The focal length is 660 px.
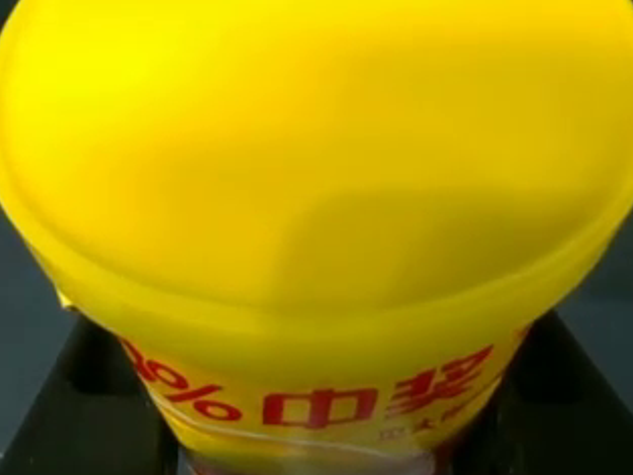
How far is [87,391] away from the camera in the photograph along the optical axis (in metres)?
0.08

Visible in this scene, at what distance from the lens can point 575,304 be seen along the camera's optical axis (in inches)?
11.48

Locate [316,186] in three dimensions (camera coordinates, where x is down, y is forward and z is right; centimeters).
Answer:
(-0.4, 5.7, 0.0)

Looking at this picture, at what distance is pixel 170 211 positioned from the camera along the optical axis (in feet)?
0.18

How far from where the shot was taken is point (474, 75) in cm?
6.2

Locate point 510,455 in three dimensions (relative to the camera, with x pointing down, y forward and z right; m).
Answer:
(0.025, 0.080, 0.022)

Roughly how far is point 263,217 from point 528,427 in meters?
0.05

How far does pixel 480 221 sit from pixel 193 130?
2.6 centimetres

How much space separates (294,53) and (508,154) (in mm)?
21

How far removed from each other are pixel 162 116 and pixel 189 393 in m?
0.03

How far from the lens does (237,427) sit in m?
0.07

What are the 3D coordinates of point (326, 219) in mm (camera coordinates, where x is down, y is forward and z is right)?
(-1, 55, 1)

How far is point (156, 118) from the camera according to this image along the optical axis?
59 mm

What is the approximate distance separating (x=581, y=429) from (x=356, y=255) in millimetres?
44

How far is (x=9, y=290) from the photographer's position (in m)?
0.27

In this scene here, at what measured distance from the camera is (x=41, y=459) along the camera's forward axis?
0.07m

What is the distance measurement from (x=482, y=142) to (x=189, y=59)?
2.8cm

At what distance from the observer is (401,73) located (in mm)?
62
